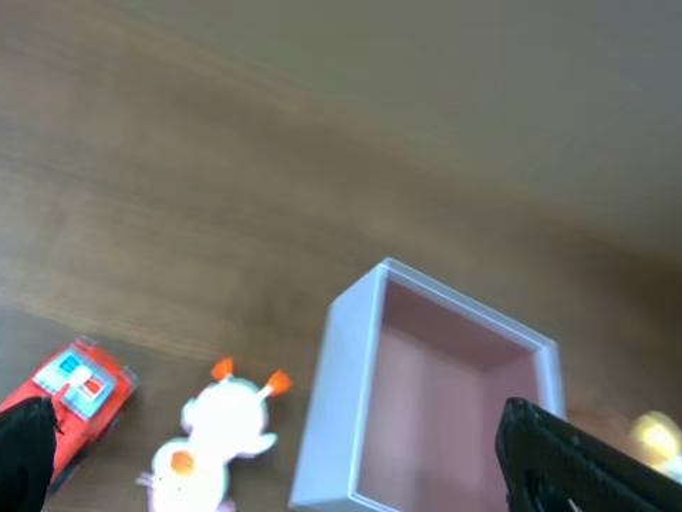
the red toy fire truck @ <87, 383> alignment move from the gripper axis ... left 11.3 cm; down 11.4 cm
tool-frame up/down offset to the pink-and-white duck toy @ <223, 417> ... down 16.9 cm
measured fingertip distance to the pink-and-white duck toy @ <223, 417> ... 24.1 cm
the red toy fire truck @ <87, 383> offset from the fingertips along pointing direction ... 13.9 cm
